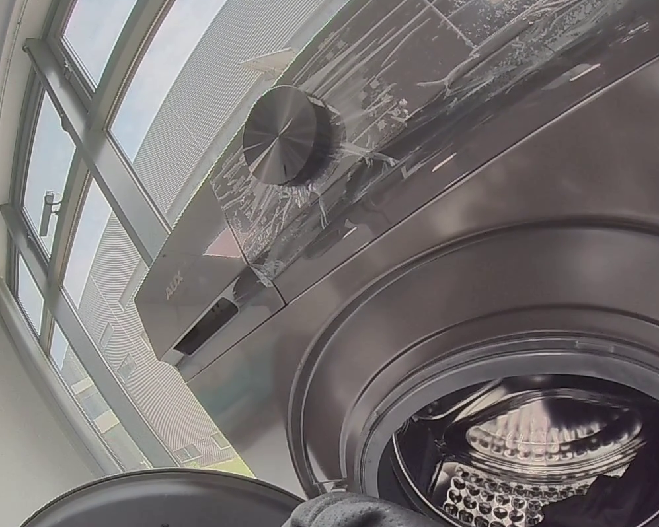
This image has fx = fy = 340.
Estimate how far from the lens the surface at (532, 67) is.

5.6 inches

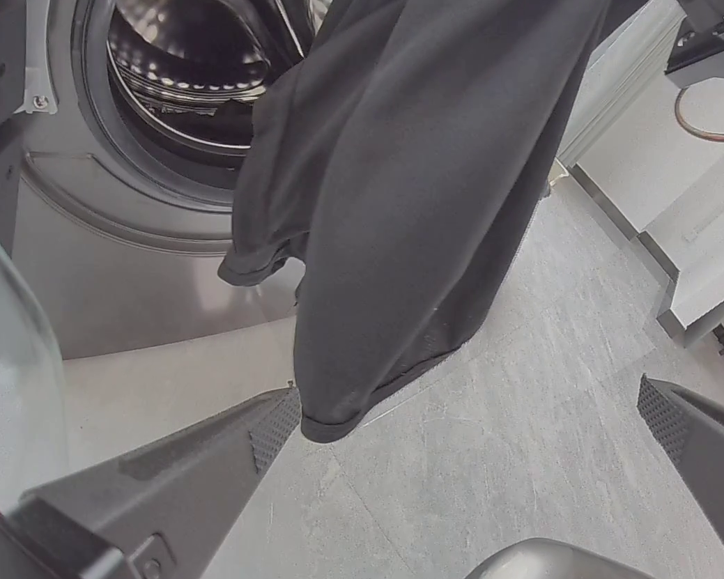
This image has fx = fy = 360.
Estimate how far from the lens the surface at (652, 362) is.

46.5 inches

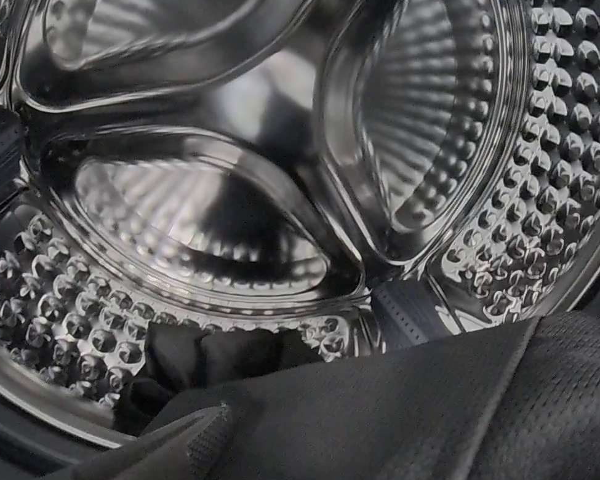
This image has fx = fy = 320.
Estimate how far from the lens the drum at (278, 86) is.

9.4 inches

